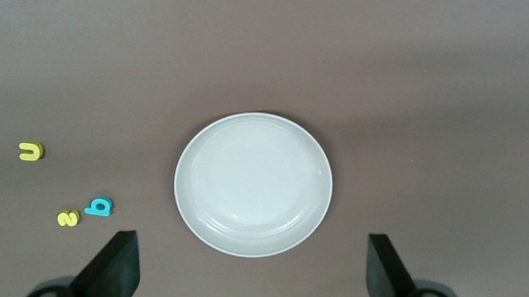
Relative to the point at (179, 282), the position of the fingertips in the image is higher.
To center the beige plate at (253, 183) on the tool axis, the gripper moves 23 mm left and 91 mm down.
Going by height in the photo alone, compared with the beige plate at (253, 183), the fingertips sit lower.
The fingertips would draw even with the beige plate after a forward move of 343 mm.
